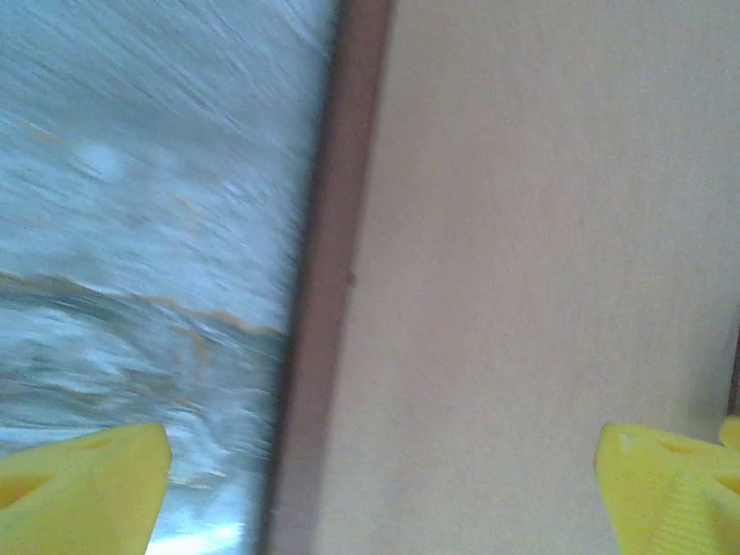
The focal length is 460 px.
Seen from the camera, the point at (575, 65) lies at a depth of 230 millimeters.
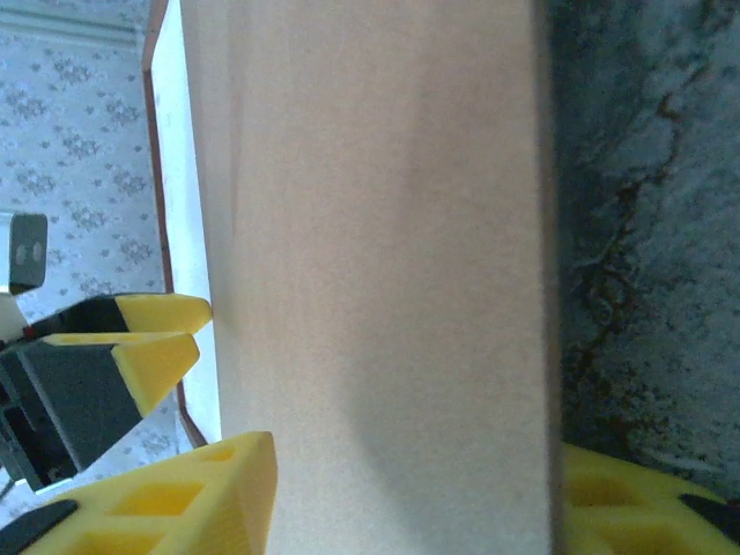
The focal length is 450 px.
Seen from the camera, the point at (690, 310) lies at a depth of 67 millimeters.
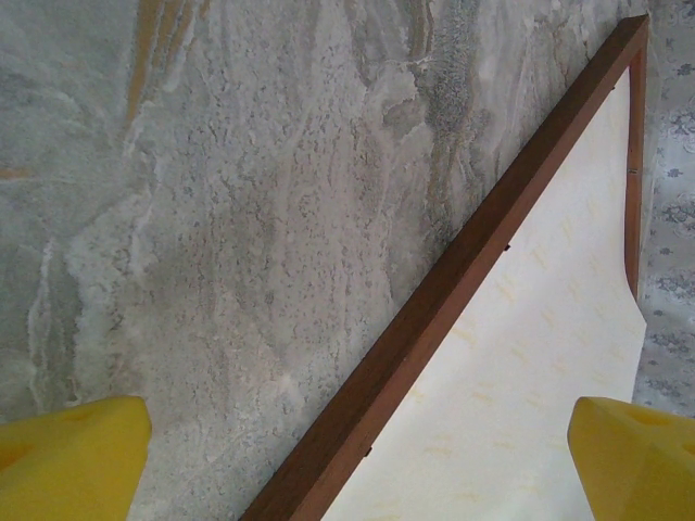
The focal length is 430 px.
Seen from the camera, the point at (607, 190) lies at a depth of 331 millimeters.
